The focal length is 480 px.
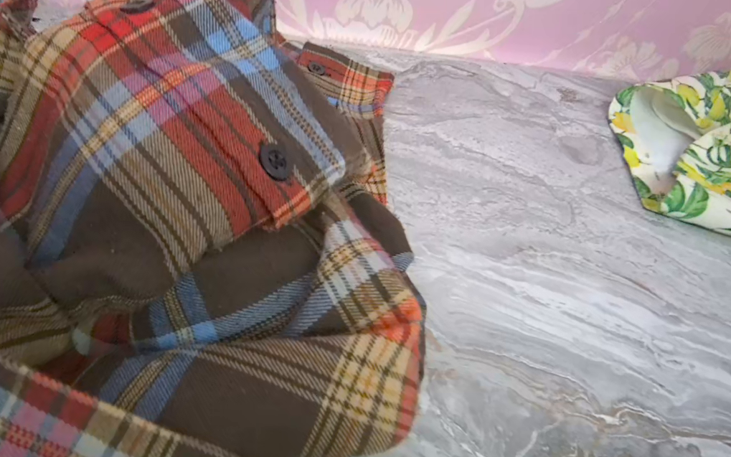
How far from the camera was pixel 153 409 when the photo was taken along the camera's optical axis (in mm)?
126

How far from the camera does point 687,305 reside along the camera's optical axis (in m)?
0.303

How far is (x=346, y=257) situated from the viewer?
156 millimetres

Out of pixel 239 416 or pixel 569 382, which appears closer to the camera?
pixel 239 416

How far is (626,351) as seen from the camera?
0.271 meters

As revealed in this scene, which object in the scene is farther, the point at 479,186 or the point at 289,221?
the point at 479,186

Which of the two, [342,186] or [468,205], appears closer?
[342,186]

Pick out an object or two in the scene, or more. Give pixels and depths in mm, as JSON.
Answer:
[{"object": "plaid cloth", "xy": [90, 247], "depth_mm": 134}]

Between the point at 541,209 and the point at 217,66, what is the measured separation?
0.231 metres

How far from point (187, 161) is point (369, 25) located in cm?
33.5

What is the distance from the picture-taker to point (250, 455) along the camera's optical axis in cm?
12.8

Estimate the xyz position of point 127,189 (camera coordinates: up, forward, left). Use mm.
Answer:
(11, 136, 73)

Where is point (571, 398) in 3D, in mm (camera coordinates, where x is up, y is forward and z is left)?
(-73, 245, -89)

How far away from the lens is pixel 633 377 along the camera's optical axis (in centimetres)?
26.2

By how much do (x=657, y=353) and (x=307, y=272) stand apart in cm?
20.0

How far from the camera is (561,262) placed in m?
0.302

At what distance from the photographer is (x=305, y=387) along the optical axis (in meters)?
0.135

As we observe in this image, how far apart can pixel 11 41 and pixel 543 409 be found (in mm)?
273
